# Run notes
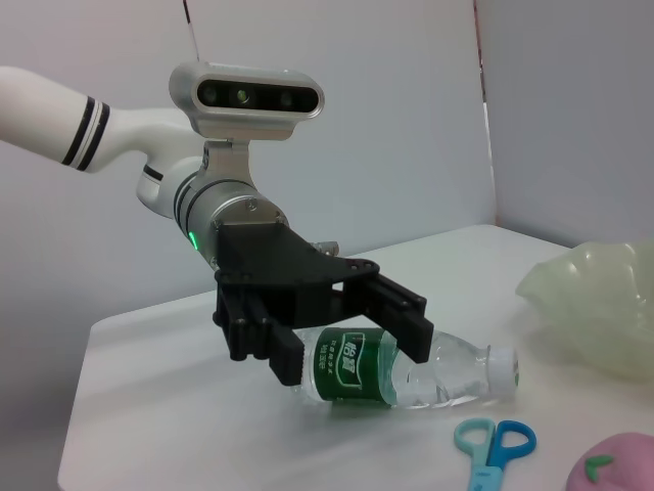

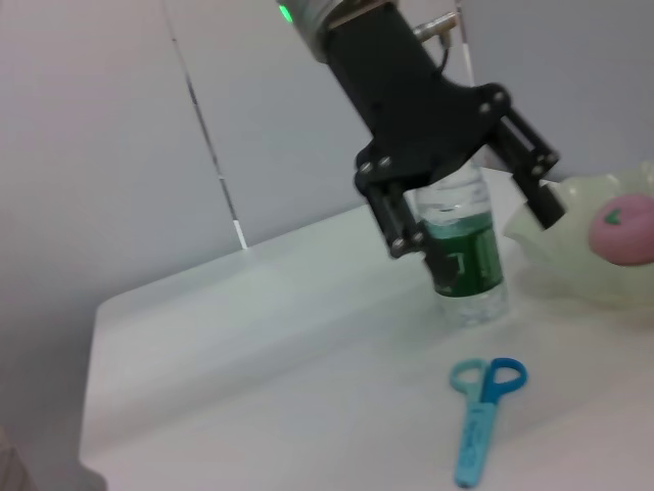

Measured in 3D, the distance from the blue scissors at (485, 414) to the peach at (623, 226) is nine inches.
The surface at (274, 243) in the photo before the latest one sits fifteen inches from the camera.
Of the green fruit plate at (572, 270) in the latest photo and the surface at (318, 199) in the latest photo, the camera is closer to the green fruit plate at (572, 270) in the latest photo.
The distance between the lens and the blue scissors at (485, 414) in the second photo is sixteen inches.
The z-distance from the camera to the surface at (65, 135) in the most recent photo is thirty-two inches.
